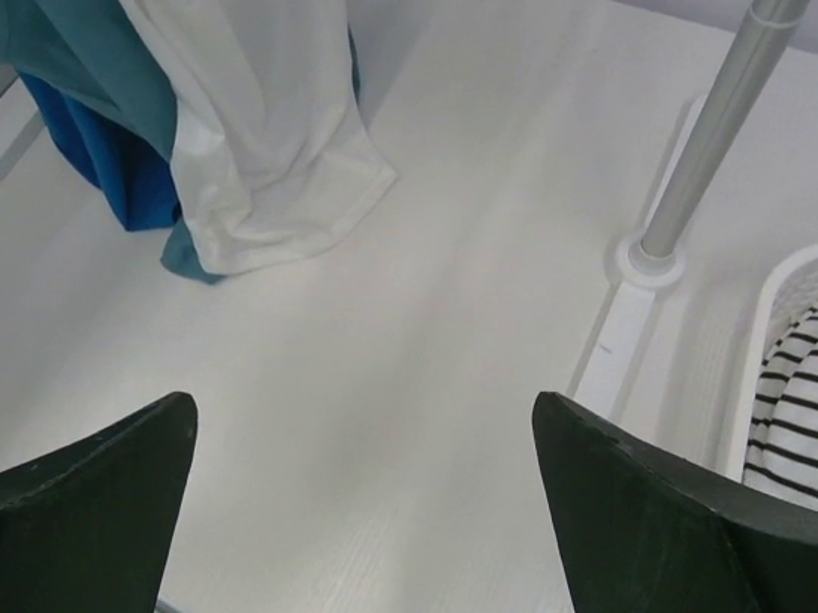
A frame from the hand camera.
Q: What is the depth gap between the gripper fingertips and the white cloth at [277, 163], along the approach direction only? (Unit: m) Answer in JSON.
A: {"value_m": 0.347}
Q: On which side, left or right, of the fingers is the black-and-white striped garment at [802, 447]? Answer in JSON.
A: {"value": "right"}
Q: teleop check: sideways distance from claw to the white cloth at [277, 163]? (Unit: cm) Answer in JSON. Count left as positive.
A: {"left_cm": 8.1}
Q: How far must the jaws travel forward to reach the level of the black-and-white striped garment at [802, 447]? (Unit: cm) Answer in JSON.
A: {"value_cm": 10.3}
